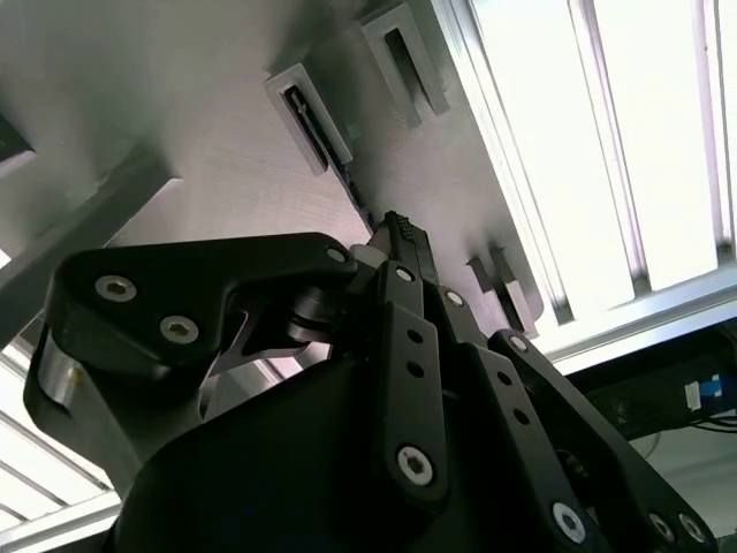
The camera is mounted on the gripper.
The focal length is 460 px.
1. please estimate depth for the surface at <393, 330>
0.094 m
2. What's the distance to the plate at <232, 151> from the camera position?
0.179 m
3. Depth to the surface at <658, 283>, please.
0.224 m
4. Distance, the dark ram at <355, 190> to the plate at <232, 151>?
0.051 m
5. From where this photo was taken, how far away is the surface at <708, 370>?
0.885 m
